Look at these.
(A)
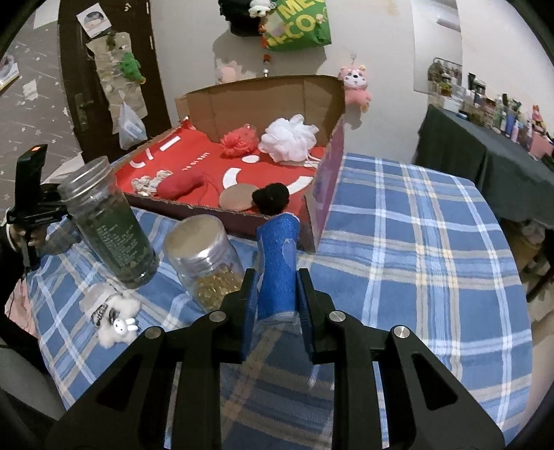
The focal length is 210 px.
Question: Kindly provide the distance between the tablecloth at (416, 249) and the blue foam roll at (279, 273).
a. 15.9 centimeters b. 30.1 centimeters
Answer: a

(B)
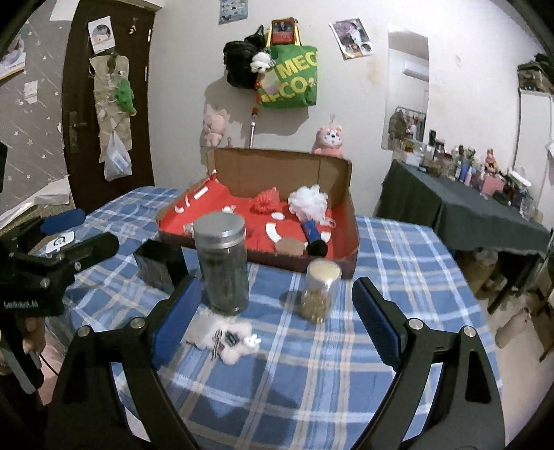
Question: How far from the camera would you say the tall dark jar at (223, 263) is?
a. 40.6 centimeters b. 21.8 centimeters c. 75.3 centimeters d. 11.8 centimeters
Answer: b

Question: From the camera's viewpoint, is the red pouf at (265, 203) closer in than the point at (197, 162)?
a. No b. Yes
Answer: b

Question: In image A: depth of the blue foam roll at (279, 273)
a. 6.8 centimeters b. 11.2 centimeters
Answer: b

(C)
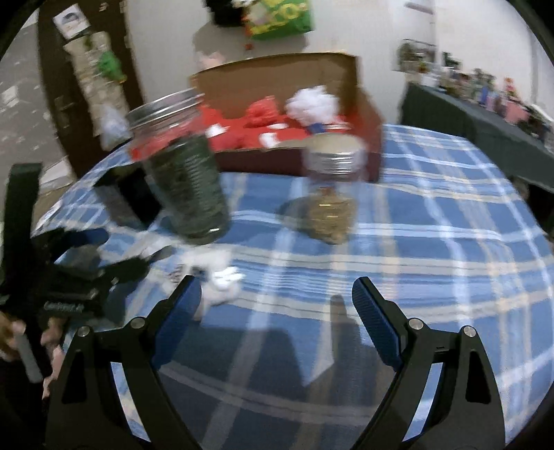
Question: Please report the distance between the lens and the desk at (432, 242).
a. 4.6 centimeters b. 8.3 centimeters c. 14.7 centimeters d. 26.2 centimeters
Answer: c

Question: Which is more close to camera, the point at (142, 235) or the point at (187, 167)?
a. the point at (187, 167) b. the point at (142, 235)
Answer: a

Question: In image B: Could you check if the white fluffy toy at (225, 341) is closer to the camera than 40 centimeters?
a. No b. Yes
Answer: b

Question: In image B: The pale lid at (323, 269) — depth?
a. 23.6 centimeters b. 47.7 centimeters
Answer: a

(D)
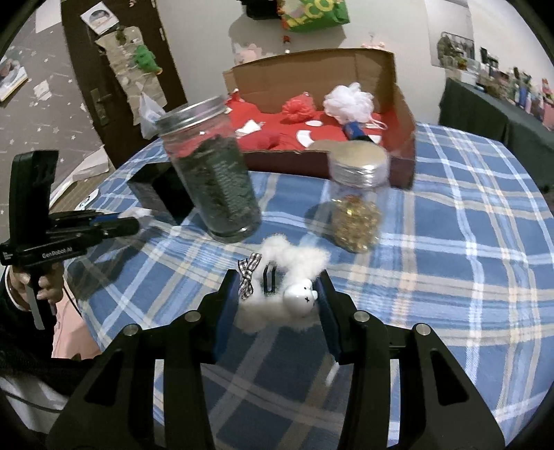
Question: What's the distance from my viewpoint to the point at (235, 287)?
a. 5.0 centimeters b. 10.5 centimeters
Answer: b

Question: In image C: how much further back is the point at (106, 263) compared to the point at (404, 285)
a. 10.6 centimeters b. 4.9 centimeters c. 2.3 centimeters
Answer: b

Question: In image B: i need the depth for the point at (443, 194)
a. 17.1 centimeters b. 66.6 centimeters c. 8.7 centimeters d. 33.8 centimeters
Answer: b

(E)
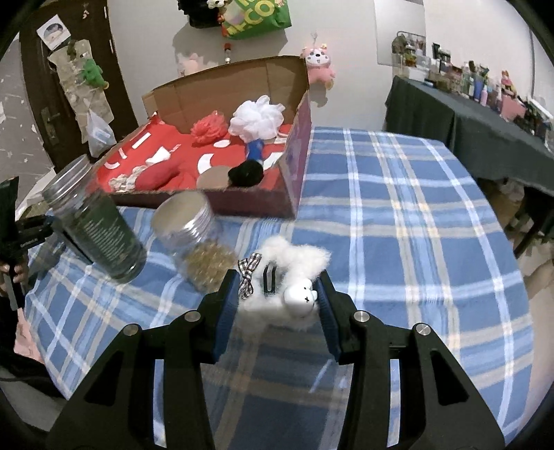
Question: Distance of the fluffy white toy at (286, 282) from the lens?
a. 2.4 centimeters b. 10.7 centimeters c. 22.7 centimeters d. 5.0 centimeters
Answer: b

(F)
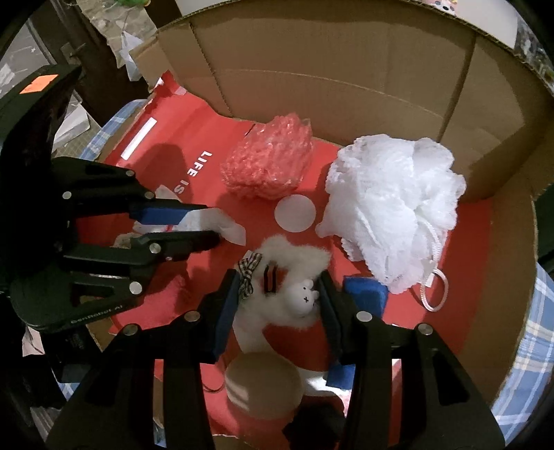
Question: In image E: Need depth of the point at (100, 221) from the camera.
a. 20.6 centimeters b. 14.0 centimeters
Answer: b

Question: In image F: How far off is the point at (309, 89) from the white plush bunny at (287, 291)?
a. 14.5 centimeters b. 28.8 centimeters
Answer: a

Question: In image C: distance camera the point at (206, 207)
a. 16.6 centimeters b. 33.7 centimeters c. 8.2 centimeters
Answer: a

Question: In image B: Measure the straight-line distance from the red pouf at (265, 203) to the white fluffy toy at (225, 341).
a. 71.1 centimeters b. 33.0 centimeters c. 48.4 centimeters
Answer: b

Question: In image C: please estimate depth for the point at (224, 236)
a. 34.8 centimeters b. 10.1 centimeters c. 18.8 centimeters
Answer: c

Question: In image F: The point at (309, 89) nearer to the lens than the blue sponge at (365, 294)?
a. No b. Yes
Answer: a

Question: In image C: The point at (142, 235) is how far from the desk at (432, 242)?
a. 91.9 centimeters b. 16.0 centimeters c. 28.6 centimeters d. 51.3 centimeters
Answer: c

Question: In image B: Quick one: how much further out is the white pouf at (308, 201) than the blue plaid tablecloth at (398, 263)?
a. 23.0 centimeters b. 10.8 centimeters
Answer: b

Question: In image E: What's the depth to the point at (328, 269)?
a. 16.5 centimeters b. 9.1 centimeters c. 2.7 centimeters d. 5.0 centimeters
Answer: a

